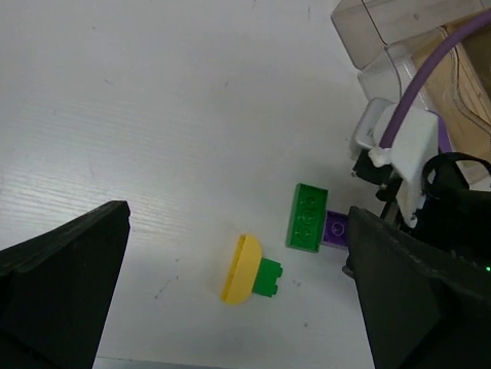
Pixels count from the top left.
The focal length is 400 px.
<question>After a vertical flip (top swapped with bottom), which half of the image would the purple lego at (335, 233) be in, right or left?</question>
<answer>Right</answer>
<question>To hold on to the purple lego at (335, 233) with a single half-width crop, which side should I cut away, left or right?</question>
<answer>Left</answer>
